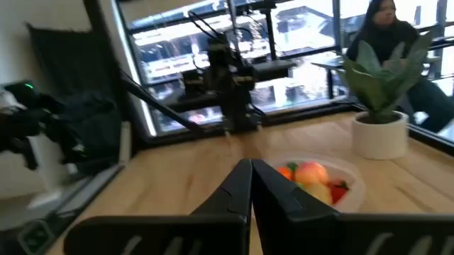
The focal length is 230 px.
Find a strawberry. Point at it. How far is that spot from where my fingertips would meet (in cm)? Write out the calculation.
Where the fingertips would meet: at (252, 168), depth ~ 10.9 cm
Strawberry: at (338, 186), depth ~ 35.5 cm
Forward = object depth - fingertip depth = 35.5 - 10.9 = 24.6 cm
Right of the fingertips ~ 15.7 cm
Down from the fingertips ~ 7.0 cm
Total distance = sqrt(forward**2 + right**2 + down**2) = sqrt(24.6**2 + 15.7**2 + 7.0**2) = 30.0 cm
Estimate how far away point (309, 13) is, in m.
2.492
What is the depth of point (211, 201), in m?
0.066
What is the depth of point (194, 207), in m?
0.420
